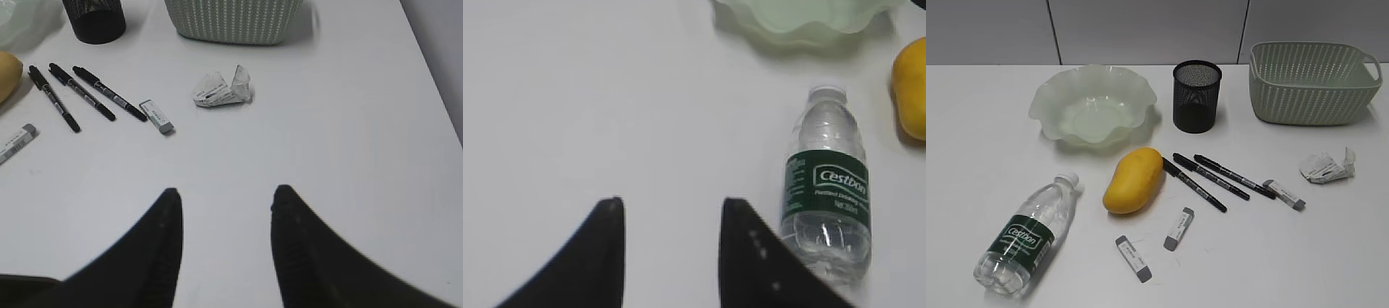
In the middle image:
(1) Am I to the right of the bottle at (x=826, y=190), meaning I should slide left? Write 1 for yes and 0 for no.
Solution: 0
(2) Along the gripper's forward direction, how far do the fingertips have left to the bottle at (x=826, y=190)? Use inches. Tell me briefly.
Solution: The bottle at (x=826, y=190): 7.9 inches.
